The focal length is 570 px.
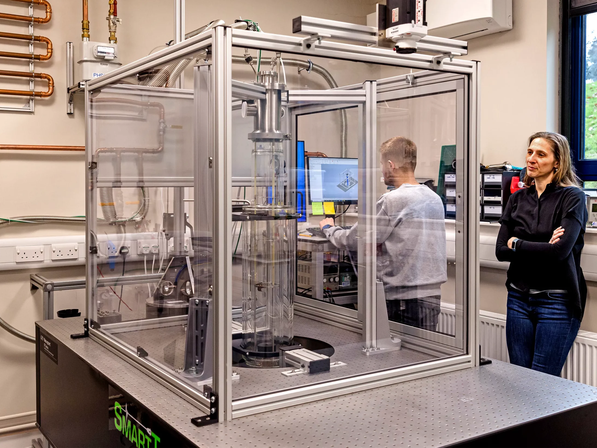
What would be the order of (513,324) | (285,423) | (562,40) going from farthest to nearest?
1. (562,40)
2. (513,324)
3. (285,423)

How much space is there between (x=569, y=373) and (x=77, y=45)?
2.93 m

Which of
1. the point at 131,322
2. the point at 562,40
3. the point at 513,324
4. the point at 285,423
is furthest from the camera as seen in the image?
the point at 562,40

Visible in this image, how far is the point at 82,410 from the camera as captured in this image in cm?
165

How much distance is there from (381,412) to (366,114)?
767 mm

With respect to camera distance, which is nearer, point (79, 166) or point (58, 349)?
point (58, 349)

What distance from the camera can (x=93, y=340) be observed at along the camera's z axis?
6.01 ft

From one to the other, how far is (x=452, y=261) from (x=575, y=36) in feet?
7.02

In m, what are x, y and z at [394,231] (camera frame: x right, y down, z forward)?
(0.27, 0.02, 1.61)

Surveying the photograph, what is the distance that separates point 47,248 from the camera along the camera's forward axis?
287cm

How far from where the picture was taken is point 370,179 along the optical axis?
5.25 ft

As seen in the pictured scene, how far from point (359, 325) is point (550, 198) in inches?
51.3

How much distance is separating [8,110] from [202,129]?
1.98 m

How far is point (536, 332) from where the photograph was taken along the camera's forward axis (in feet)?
8.44

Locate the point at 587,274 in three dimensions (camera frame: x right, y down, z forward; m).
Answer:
(1.33, 0.23, 2.69)

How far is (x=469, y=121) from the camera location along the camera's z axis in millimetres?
1607

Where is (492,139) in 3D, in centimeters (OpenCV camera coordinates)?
(111, -48, 332)

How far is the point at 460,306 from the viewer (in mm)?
1641

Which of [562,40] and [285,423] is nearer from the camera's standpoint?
[285,423]

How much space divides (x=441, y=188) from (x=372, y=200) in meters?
0.20

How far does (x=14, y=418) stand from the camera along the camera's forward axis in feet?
9.41

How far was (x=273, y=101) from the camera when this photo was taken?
142cm
